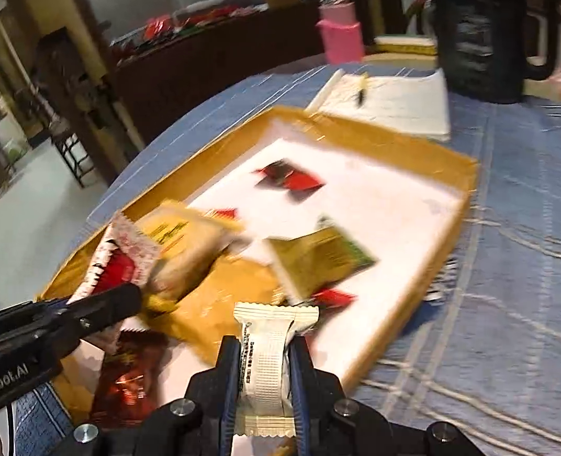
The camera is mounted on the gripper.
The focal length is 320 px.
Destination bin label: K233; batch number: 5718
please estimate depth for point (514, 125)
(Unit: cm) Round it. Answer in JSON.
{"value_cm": 32}
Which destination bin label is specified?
Bin K233
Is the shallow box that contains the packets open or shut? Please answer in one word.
Open
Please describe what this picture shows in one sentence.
A black gripper holds a small cream-coloured packet over a shallow box of assorted wrapped packets on a table with a blue cloth.
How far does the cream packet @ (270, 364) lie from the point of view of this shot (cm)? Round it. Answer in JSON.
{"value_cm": 11}
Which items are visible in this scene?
A black gripper, several wrapped packets, a shallow box, a notebook, a pink object, a dark jug-like container and a blue tablecloth are visible.
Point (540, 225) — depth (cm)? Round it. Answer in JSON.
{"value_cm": 21}
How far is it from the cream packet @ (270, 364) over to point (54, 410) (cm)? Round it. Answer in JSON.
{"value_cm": 20}
